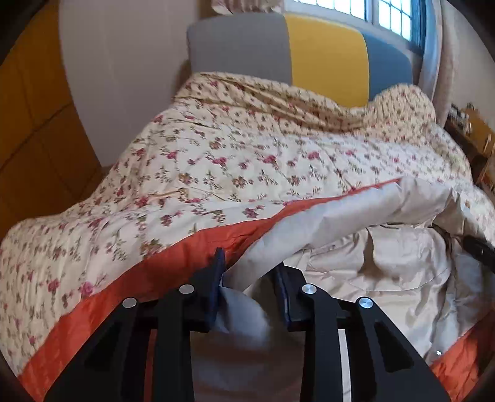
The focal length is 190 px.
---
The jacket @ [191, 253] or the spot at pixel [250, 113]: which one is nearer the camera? the jacket @ [191, 253]
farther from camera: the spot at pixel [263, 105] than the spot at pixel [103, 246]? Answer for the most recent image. yep
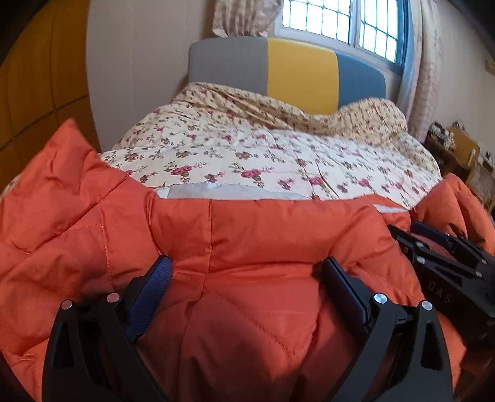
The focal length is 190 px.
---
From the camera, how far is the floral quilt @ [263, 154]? 12.4 in
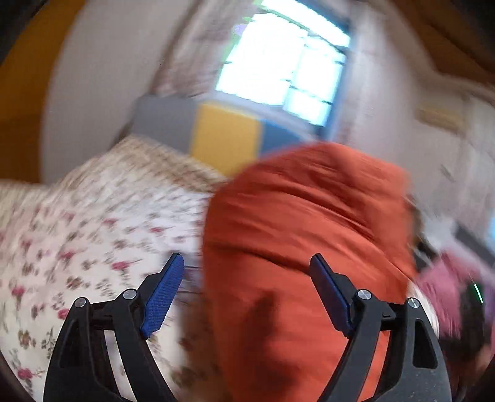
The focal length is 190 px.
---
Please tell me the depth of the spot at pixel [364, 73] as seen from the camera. 44.6 in
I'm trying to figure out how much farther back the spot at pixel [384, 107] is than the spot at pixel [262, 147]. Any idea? 7.4 in
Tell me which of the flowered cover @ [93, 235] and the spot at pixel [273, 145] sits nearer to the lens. the flowered cover @ [93, 235]
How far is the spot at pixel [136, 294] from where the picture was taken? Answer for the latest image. 2.5 in
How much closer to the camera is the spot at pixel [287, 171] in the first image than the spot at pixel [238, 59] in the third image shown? 33.9 in
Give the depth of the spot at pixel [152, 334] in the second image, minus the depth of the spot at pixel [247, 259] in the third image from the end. -1.3 in
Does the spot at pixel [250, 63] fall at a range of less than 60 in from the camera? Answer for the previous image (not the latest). yep
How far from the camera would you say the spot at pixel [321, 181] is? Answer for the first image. 13.3 in
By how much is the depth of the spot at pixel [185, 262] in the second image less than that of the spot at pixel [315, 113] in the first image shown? 20.4 in
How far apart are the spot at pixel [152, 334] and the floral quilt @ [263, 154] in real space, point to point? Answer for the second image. 11.8 in
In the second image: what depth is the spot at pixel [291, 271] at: 4.0 in
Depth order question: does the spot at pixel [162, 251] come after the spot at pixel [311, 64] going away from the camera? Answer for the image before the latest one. nope
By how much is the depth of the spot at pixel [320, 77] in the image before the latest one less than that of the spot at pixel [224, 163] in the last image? 10.9 in
